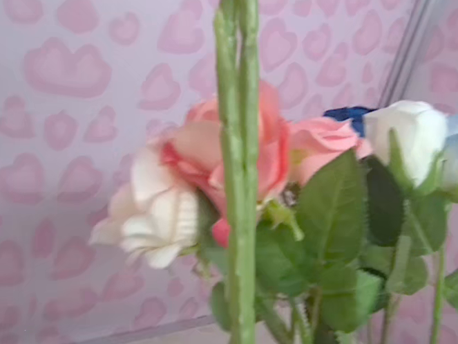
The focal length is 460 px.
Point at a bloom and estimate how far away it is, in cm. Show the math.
Pixel: (415, 119)
Edge pixels: (377, 110), (436, 155)
Apparent size = √((436 - 377)² + (155 - 110)²) = 74 px
Real size ≈ 4.5 cm
Distance from the camera = focal length · real size / apparent size = 460 · 4.5 / 74 = 28.0 cm
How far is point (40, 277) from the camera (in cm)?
62.4
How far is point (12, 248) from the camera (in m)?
0.586
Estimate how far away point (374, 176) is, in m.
0.297
